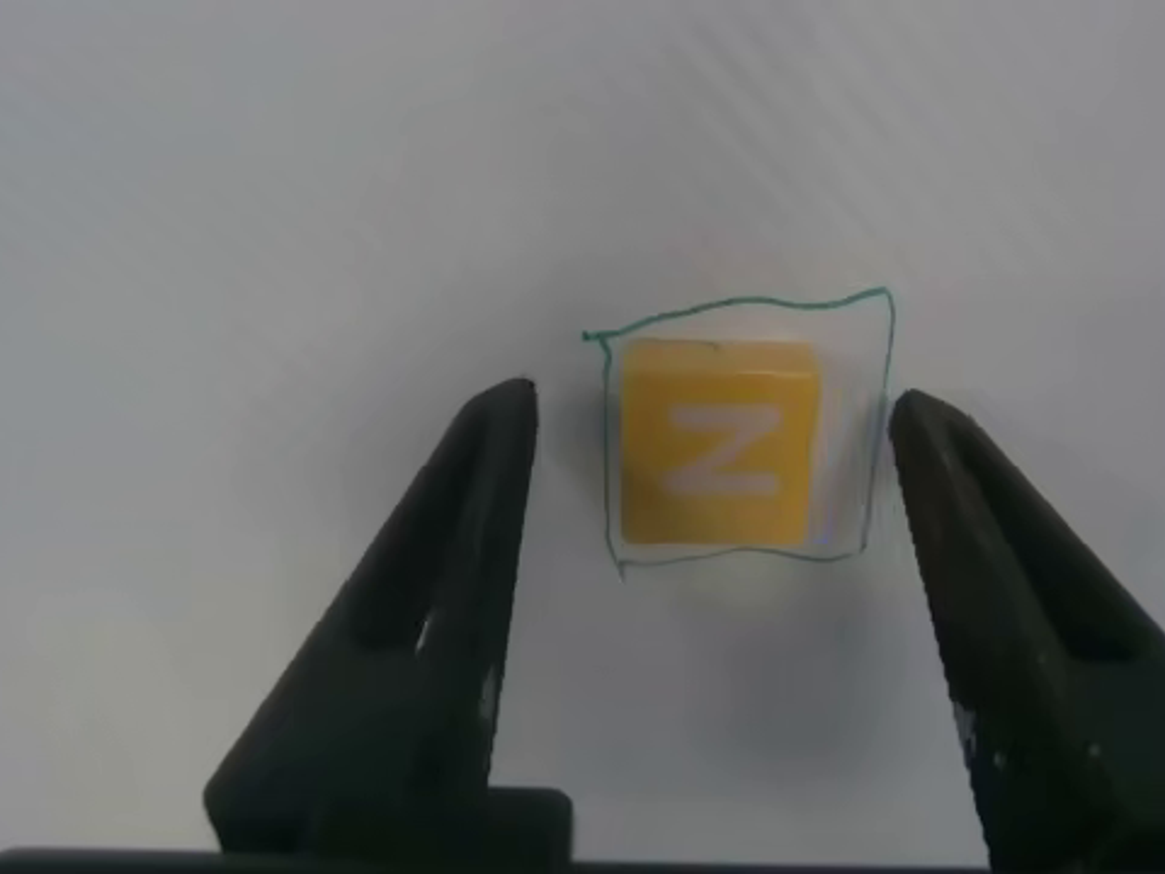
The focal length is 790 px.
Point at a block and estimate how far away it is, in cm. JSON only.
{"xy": [719, 399], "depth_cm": 12.3}
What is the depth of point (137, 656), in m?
0.156
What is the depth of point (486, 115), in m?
0.115
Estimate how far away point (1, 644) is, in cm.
15.4
